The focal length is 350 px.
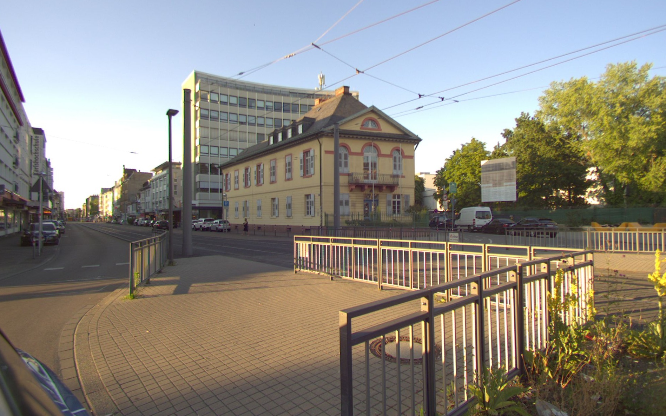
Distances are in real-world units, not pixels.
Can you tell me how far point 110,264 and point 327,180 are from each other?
807 inches

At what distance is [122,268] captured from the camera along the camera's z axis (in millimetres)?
11233

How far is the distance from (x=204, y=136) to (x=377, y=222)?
46485 millimetres

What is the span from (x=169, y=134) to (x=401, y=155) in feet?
86.8

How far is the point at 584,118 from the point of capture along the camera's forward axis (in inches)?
2056

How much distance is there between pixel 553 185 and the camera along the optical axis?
5044cm

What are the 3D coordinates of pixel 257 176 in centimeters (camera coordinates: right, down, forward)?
(-908, -370, 4205)

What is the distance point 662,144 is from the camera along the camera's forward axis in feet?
157

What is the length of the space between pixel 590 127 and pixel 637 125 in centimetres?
456

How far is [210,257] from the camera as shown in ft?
41.9

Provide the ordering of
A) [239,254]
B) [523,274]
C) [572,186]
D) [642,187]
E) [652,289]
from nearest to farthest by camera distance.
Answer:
[652,289]
[523,274]
[239,254]
[642,187]
[572,186]

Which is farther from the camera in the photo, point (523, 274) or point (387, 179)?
point (387, 179)

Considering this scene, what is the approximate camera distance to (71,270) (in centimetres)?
1087

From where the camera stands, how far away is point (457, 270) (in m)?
9.38

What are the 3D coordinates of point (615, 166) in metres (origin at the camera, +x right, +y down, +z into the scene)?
(35.93, -5.13, 45.11)

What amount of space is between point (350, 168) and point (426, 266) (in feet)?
73.5

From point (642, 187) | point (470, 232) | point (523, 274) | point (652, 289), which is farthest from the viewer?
point (642, 187)

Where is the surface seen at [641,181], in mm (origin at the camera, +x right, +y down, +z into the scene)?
(38833, -3264, 44661)

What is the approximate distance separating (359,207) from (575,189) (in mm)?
38982

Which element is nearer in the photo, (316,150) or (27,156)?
(316,150)

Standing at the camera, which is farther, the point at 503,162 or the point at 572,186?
the point at 572,186

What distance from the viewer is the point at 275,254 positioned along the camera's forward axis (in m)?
14.2

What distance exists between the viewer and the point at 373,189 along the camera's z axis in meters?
29.3
